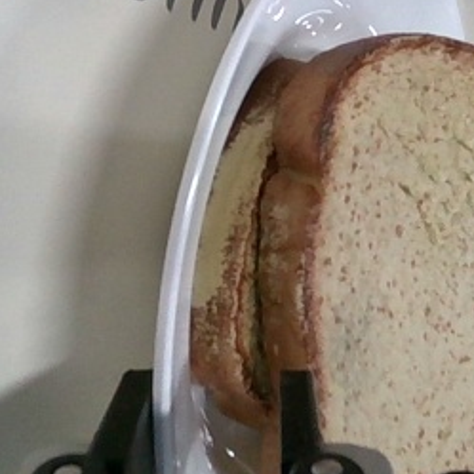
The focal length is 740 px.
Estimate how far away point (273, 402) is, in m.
0.177
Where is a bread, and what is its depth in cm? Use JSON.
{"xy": [227, 332], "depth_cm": 17.3}
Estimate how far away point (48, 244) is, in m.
0.159
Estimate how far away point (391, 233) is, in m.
0.198
